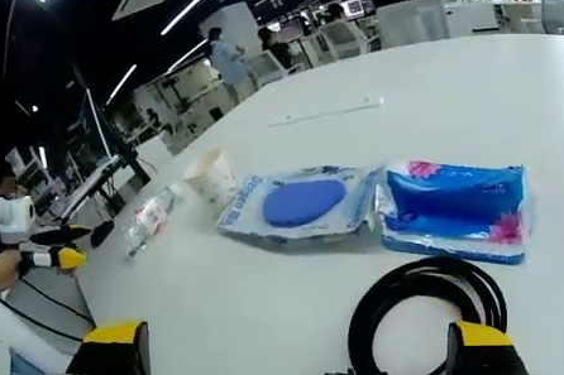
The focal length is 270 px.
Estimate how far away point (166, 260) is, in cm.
37.0
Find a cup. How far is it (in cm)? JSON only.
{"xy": [209, 176], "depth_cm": 33.9}
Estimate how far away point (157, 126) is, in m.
4.91
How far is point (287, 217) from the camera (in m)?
0.29
